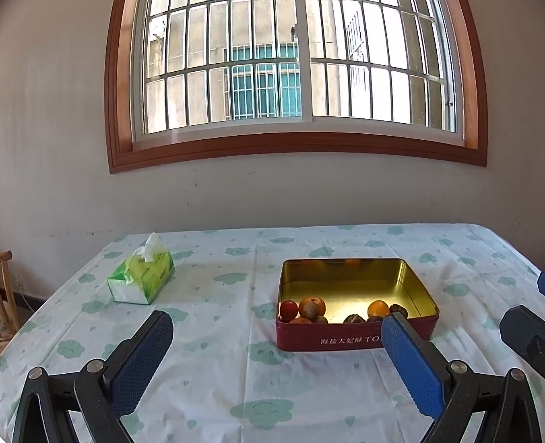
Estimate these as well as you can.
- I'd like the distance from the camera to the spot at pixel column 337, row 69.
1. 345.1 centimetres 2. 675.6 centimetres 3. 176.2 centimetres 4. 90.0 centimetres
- 4
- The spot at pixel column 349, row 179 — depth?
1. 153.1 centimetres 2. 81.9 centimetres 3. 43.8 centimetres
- 2
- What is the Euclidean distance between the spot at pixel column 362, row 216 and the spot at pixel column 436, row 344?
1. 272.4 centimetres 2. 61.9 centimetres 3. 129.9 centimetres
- 2
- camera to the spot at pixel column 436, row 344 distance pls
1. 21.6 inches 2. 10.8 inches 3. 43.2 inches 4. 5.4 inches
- 2
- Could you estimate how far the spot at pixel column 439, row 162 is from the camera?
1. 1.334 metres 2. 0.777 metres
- 2
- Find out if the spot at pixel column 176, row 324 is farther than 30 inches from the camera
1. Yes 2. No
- 2
